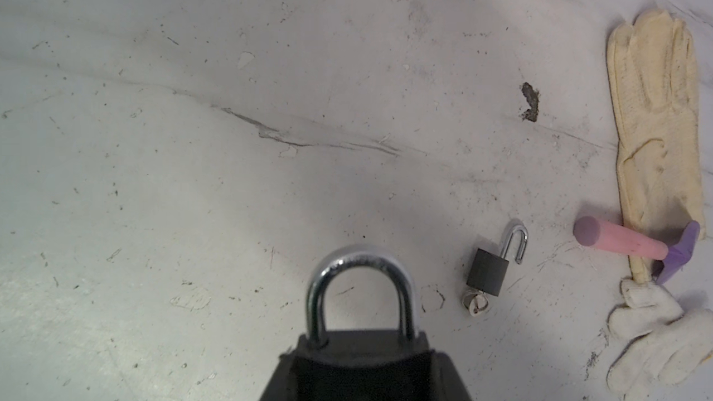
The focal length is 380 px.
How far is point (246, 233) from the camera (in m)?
0.222
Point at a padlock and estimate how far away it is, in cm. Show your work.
Pixel: (485, 277)
Edge pixels: (475, 289), (522, 223)
Size in pixels = sqrt((522 - 475)^2 + (289 - 223)^2) = 81 px
Actual size ≈ 6.6 cm
Depth = focal length * actual size / size in pixels = 380 * 6.6 / 81 = 31.0 cm
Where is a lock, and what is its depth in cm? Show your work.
Pixel: (363, 370)
Edge pixels: (295, 357), (431, 361)
Size in pixels = sqrt((431 - 295)^2 + (361 - 357)^2) = 136 px
Actual size ≈ 3.1 cm
Depth = focal length * actual size / size in pixels = 380 * 3.1 / 136 = 8.7 cm
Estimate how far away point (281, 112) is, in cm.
22.6
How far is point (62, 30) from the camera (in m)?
0.180
